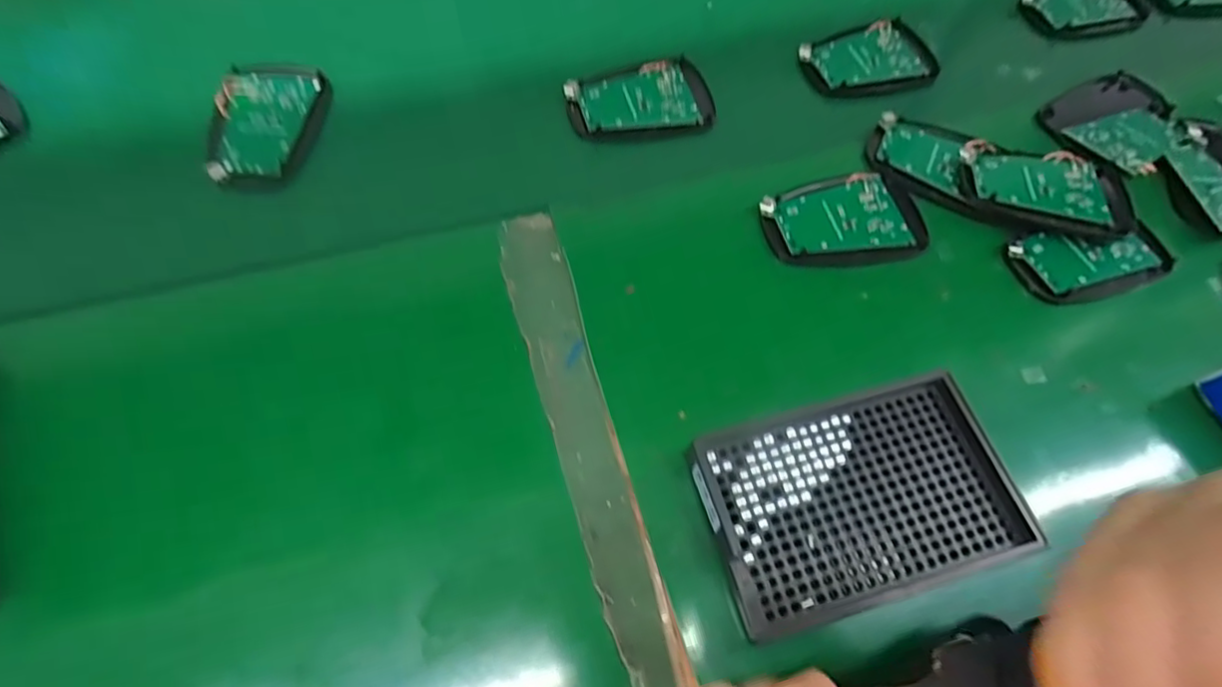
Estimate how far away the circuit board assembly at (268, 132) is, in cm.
38.1
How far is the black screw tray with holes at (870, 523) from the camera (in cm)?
28.4
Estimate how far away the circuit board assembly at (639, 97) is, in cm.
41.0
